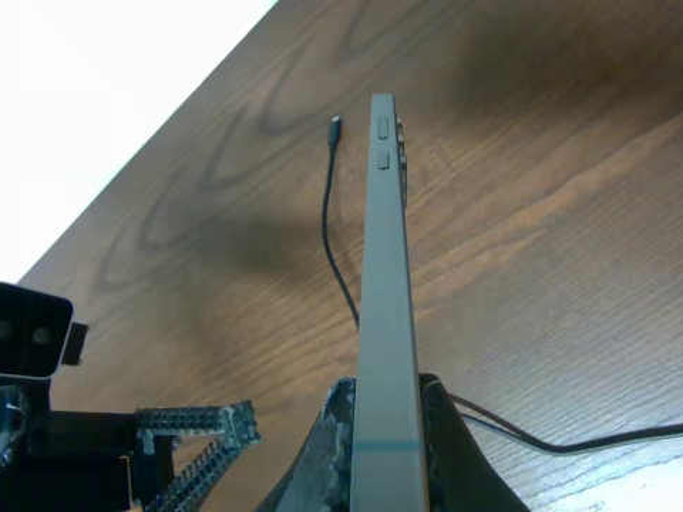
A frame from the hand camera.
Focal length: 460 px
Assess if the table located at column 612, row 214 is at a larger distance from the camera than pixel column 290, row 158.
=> No
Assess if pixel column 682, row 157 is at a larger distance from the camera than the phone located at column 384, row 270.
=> Yes
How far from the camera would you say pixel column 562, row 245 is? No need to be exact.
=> Pixel column 562, row 245 sits about 33 centimeters away.
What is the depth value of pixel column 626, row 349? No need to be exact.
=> 31 centimeters, roughly.
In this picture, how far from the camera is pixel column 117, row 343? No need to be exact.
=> It's 56 centimeters away.
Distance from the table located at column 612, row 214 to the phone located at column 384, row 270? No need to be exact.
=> Estimated: 29 centimeters.
